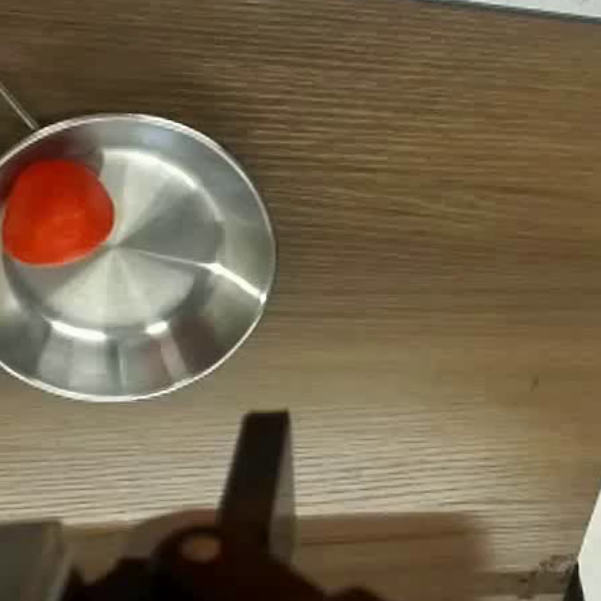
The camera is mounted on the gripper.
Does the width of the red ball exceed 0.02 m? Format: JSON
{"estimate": true}
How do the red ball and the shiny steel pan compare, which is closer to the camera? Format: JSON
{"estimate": "red ball"}
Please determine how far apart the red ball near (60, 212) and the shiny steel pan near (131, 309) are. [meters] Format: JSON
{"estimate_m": 0.072}
